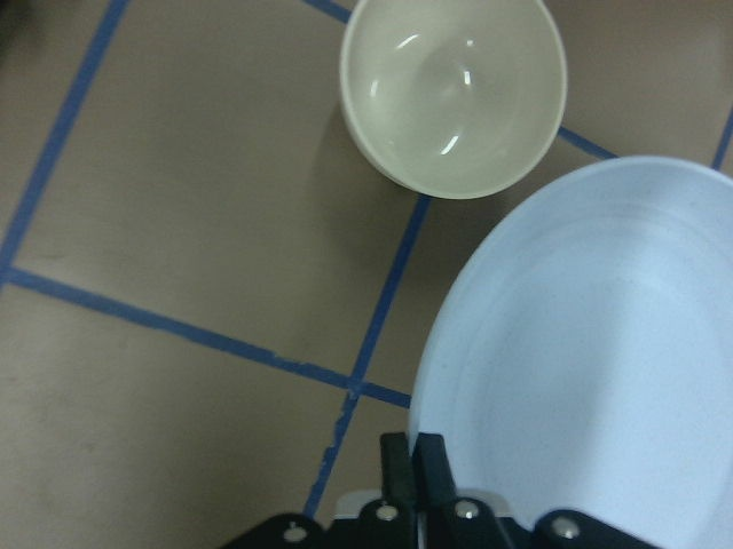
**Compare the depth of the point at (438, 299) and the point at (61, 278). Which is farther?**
The point at (438, 299).

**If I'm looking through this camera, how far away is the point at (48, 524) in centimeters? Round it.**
33 centimeters.

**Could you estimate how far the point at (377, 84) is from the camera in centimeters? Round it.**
37 centimeters.

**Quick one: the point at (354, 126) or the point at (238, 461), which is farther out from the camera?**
The point at (238, 461).

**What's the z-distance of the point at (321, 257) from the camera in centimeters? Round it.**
38 centimeters.

